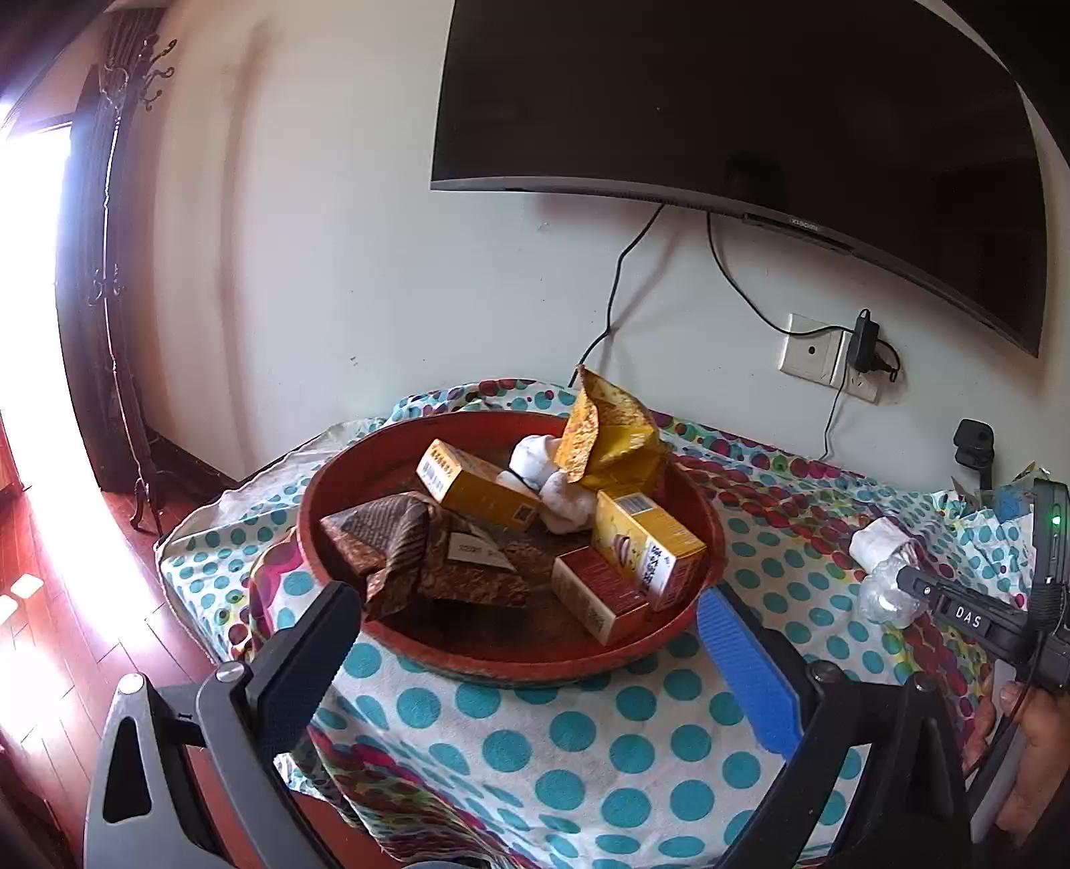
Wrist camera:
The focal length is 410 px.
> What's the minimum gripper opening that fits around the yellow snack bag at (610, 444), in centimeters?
8.7 centimeters
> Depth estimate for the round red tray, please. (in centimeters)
23.3 centimeters
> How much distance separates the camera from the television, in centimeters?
36.1 centimeters
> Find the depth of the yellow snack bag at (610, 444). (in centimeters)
31.2 centimeters
